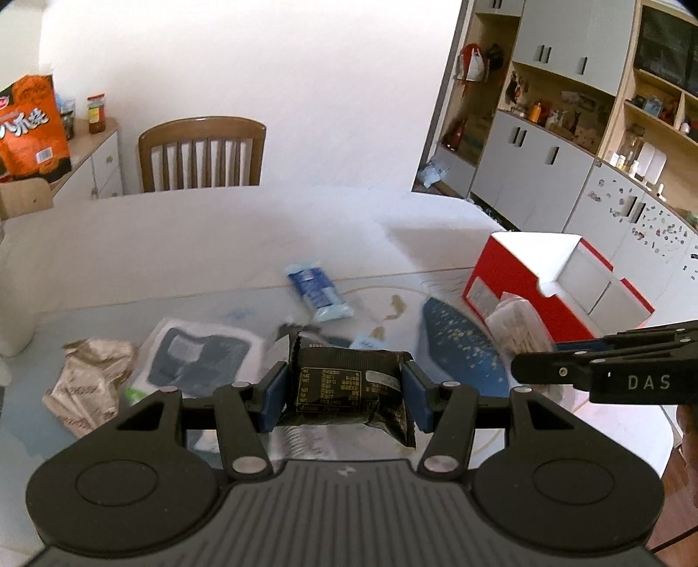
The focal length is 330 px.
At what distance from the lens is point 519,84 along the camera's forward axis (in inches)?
77.42

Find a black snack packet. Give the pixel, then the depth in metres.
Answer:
(349,387), 0.124 metres

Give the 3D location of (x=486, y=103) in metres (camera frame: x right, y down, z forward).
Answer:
(1.211, -1.650, 2.323)

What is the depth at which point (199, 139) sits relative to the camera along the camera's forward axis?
3.141ft

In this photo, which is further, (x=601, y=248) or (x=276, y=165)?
(x=601, y=248)

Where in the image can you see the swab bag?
(516, 325)

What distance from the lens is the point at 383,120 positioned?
3.976 feet

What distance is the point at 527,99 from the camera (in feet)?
6.64

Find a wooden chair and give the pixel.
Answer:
(202, 152)

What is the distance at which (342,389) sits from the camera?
0.12 m

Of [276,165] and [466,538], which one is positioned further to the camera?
[276,165]

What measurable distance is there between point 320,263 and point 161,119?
0.99 metres

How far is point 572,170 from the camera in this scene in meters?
1.66

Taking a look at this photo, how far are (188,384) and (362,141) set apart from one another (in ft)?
4.08

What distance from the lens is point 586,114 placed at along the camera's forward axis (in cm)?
162.1

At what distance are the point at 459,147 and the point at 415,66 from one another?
187.3 centimetres

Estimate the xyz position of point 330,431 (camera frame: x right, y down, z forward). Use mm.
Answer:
(-14, 120, 263)

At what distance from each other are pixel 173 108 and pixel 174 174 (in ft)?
0.83

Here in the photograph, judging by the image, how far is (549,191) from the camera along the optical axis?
6.144ft

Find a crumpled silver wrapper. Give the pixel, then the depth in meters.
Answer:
[89, 384], 0.219 meters

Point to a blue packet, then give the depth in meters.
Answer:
(318, 289), 0.392 meters

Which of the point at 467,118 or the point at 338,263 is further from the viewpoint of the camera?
the point at 467,118
